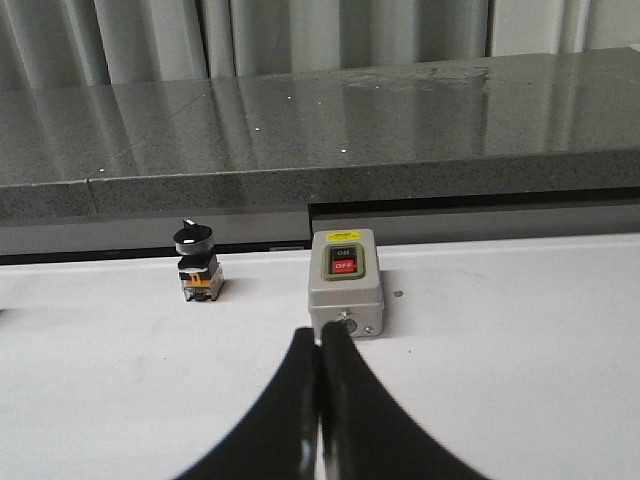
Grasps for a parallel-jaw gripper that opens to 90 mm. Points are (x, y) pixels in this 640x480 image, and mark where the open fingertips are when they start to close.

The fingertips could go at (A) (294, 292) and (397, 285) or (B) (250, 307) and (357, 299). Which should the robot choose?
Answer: A

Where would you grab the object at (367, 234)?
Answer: [[300, 286], [391, 282]]

